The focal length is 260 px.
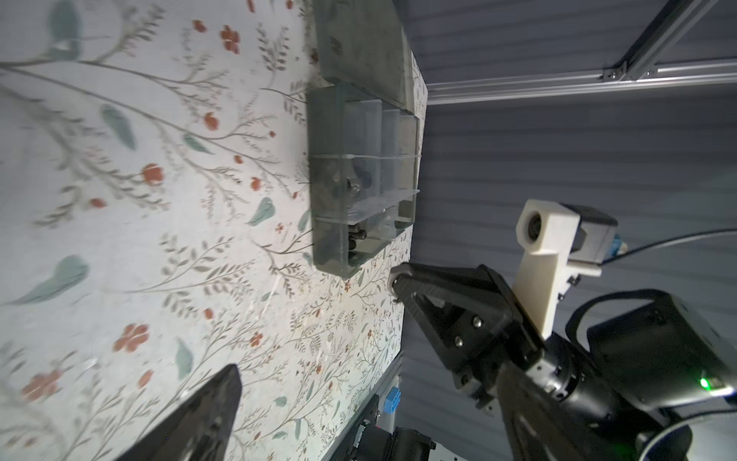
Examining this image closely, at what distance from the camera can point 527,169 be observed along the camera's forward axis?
670 mm

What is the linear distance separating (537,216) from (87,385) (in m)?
0.289

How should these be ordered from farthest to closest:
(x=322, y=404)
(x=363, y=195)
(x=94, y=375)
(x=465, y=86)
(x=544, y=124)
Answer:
(x=465, y=86)
(x=544, y=124)
(x=322, y=404)
(x=363, y=195)
(x=94, y=375)

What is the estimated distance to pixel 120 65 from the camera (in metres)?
0.138

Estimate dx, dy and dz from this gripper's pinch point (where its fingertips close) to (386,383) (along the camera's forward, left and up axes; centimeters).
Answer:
(57.9, -4.6, -32.2)

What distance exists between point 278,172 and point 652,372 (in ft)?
1.060

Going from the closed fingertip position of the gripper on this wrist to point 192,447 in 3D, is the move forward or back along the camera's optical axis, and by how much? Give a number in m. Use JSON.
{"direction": "back", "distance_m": 0.023}

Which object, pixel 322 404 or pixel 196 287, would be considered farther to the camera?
pixel 322 404

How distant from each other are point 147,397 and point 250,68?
0.234m

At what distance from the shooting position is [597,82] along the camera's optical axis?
1.968 ft

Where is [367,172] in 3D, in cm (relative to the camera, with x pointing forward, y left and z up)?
(33.7, 0.2, 7.1)

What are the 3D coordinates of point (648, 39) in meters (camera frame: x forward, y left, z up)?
(0.485, -0.527, 0.336)

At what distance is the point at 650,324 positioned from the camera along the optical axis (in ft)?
0.592

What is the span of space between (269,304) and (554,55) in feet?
2.416

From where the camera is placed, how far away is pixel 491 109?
710 millimetres

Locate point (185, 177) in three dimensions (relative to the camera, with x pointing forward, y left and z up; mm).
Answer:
(174, 124, 33)

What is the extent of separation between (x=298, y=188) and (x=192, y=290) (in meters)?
0.134

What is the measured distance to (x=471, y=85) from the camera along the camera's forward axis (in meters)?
0.708

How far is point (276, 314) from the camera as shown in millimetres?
269

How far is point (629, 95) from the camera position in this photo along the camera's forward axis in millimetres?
590

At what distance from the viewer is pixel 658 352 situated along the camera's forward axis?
173mm

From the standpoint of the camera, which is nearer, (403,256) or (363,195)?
(363,195)

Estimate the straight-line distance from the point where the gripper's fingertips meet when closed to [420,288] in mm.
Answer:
111

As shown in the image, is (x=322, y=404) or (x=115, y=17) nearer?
(x=115, y=17)

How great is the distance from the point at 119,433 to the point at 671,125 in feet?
3.155

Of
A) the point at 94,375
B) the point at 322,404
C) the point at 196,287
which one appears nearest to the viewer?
the point at 94,375

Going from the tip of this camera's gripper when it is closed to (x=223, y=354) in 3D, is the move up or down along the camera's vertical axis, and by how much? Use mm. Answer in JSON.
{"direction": "down", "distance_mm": 46}
